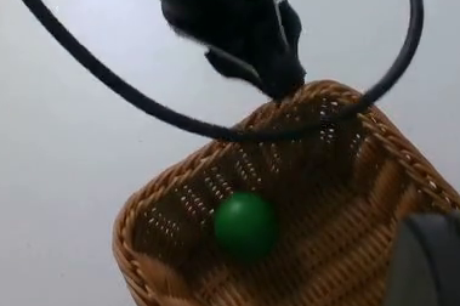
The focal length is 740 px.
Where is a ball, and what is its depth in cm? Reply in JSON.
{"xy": [243, 224], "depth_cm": 50.0}
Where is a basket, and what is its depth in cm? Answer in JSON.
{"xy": [165, 251], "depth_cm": 50.5}
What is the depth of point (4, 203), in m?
0.566
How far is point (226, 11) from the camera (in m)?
0.354
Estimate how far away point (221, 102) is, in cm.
57.7
